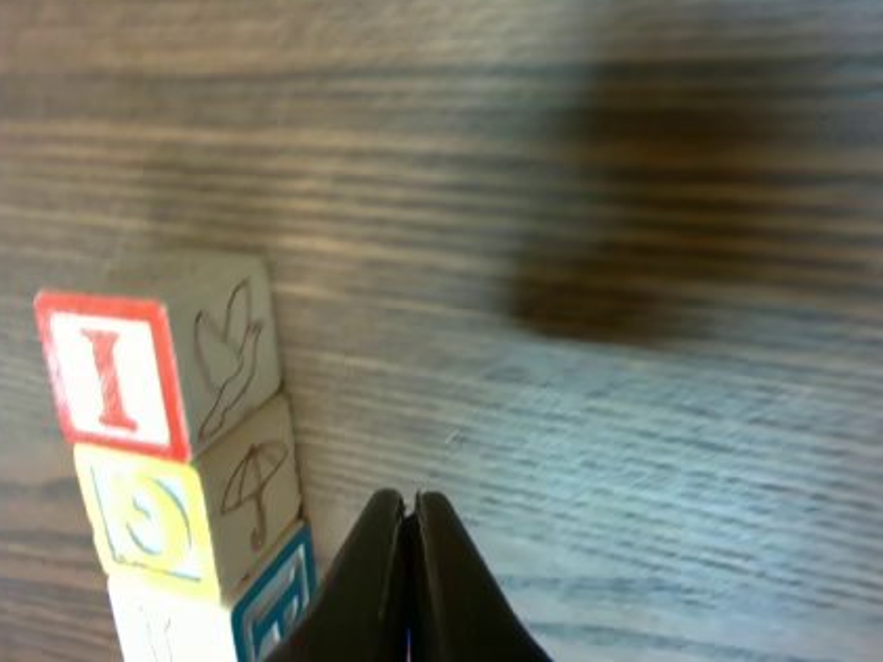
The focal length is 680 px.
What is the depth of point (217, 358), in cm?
12.2
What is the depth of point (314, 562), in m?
0.155
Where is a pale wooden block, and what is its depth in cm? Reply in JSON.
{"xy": [156, 335], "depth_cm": 11.2}
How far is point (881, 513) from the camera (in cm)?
10.6
